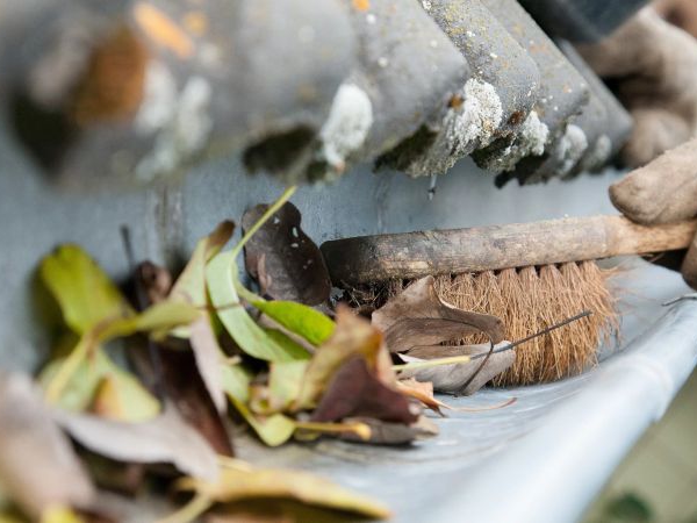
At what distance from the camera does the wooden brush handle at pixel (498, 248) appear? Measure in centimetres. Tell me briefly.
The wooden brush handle at pixel (498, 248) lies at roughly 78.2cm from the camera.

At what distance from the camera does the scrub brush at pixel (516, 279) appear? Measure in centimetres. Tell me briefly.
The scrub brush at pixel (516, 279) lies at roughly 79.1cm from the camera.

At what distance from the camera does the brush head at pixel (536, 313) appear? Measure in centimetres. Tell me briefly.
The brush head at pixel (536, 313) lies at roughly 78.6cm from the camera.

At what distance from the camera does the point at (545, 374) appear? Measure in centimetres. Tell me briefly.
The point at (545, 374) lies at roughly 77.3cm from the camera.

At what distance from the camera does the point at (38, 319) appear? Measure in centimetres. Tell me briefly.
The point at (38, 319) lies at roughly 54.5cm from the camera.

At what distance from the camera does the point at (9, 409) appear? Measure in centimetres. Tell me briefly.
The point at (9, 409) lies at roughly 48.2cm from the camera.

